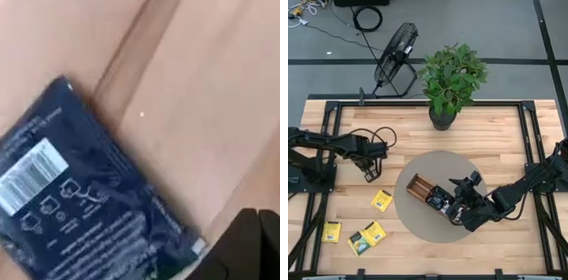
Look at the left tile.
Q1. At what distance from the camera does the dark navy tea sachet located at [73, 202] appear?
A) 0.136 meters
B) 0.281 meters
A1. A) 0.136 meters

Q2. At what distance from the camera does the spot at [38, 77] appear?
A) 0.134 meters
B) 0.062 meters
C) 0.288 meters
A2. A) 0.134 meters

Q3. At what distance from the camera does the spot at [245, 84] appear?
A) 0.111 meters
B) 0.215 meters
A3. A) 0.111 meters

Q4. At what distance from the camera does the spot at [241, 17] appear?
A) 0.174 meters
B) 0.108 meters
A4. B) 0.108 meters

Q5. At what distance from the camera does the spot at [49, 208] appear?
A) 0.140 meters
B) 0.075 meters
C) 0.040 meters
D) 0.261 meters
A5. A) 0.140 meters

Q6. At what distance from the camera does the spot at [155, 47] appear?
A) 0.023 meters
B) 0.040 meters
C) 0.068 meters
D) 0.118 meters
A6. D) 0.118 meters

